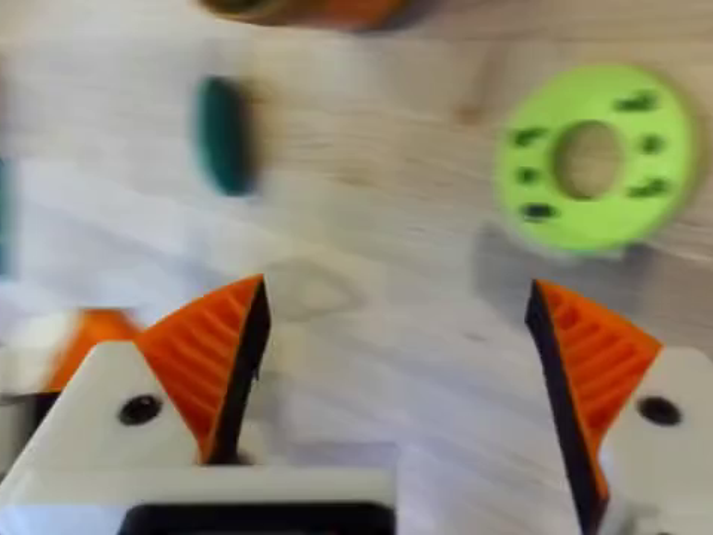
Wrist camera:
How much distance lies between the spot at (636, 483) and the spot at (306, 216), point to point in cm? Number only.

31.9

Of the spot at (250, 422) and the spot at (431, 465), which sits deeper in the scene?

spot at (250, 422)

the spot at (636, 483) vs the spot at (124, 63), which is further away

spot at (124, 63)

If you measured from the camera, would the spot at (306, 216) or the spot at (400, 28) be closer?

spot at (400, 28)

